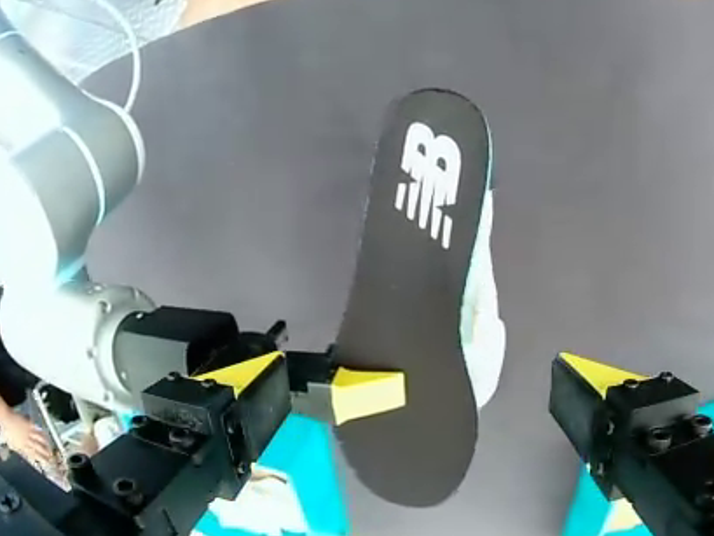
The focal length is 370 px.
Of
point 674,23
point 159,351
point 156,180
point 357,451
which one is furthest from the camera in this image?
point 156,180

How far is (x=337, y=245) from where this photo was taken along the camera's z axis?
485 mm

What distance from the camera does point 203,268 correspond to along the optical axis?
567 mm

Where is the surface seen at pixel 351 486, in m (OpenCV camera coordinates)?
(-0.026, 0.388, 0.575)

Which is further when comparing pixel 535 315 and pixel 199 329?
pixel 535 315

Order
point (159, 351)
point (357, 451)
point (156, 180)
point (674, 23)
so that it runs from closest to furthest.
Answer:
point (159, 351), point (357, 451), point (674, 23), point (156, 180)

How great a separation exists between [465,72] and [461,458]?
41.0 centimetres

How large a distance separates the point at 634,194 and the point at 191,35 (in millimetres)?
725

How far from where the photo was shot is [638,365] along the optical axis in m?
0.391

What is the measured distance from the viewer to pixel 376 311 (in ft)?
0.626

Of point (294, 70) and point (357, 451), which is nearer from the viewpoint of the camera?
point (357, 451)

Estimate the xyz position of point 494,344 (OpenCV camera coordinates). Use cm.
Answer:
(15.8, 9.4, 40.7)

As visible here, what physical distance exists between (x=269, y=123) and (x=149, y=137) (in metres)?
0.269

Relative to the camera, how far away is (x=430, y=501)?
21.3 centimetres

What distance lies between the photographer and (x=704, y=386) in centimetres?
35.8

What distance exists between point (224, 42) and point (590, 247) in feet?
2.008

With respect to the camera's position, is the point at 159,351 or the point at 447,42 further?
the point at 447,42

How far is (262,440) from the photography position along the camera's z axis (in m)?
0.099

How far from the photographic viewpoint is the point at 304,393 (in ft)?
0.616

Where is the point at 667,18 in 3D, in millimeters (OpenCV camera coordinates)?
(411, -333, 276)

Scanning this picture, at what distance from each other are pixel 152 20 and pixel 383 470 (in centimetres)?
215.8

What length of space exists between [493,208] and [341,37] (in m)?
0.305

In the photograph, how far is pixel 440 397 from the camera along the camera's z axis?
191mm
